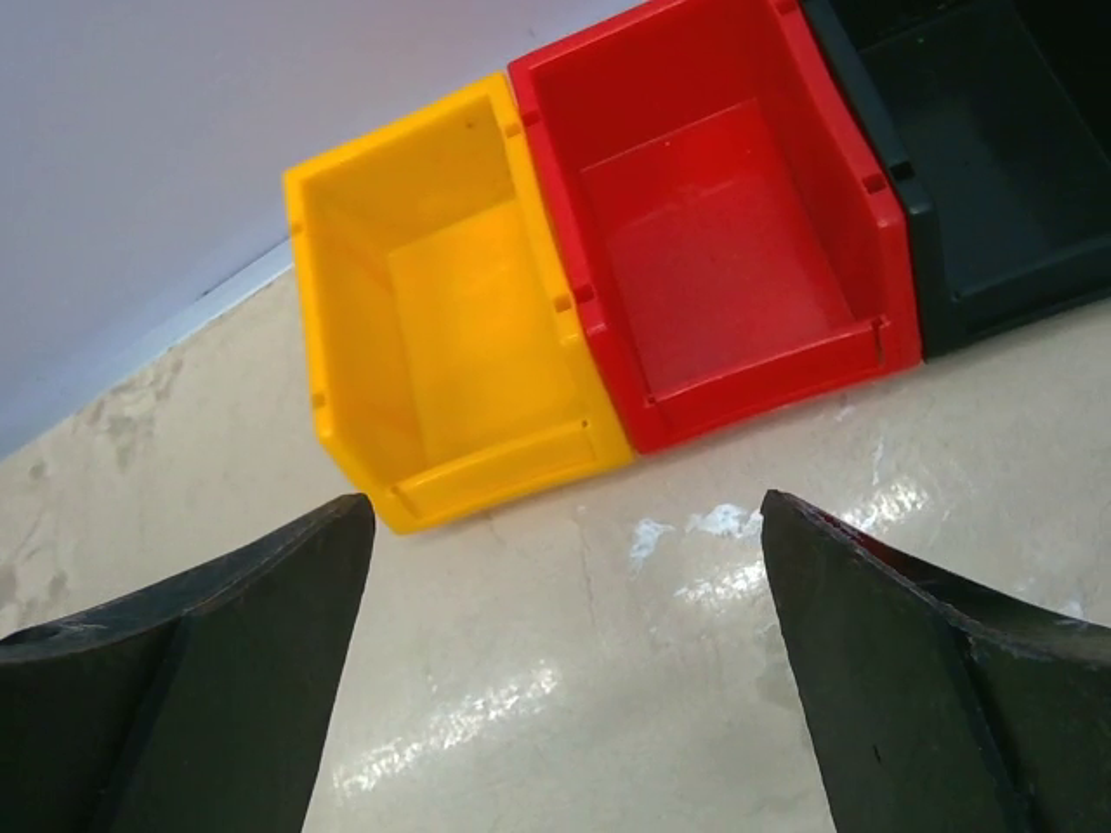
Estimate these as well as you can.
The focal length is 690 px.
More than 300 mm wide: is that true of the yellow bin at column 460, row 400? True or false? false
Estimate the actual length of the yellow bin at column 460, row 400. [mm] 183 mm
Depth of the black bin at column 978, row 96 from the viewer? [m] 0.318 m
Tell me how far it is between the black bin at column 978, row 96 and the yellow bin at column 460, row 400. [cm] 29.0 cm
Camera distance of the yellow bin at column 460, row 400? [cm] 35.9 cm
